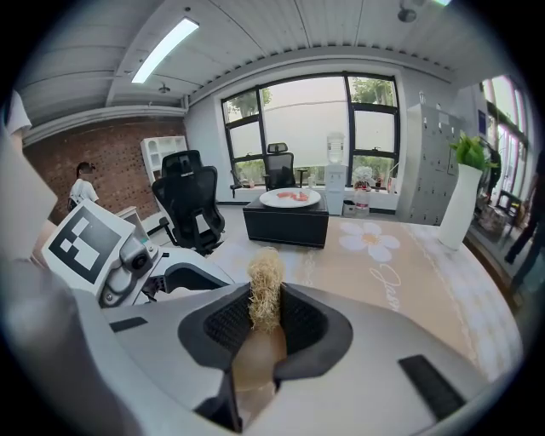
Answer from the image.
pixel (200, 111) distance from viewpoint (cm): 212
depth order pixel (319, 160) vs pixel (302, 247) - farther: pixel (319, 160)
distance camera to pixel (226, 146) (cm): 254
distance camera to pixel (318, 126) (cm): 188
